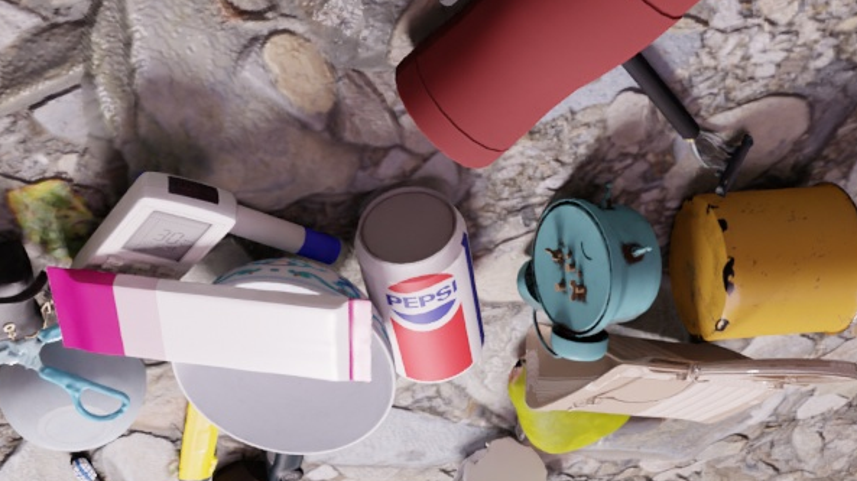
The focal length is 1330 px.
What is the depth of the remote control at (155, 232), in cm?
79.4
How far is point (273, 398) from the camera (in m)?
0.820
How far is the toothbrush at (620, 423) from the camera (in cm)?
108.0
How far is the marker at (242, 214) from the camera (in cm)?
81.9
